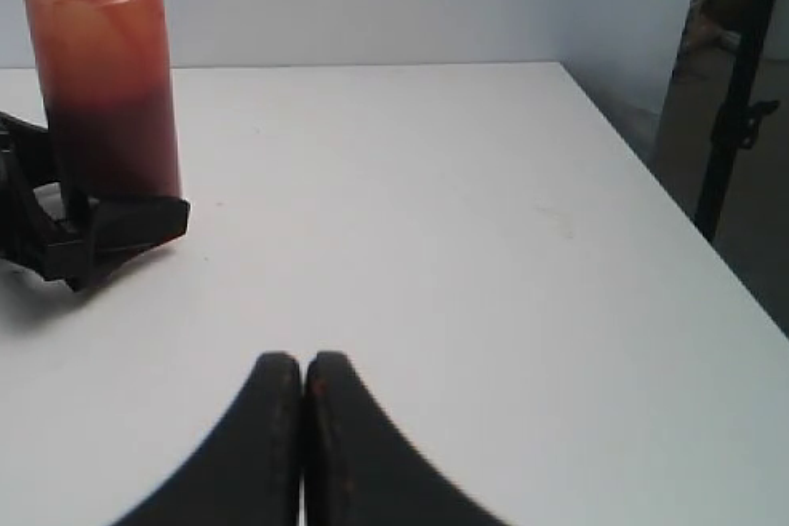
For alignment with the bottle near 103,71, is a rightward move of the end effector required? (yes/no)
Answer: No
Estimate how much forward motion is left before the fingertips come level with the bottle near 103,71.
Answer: That'd be 33.2 cm.
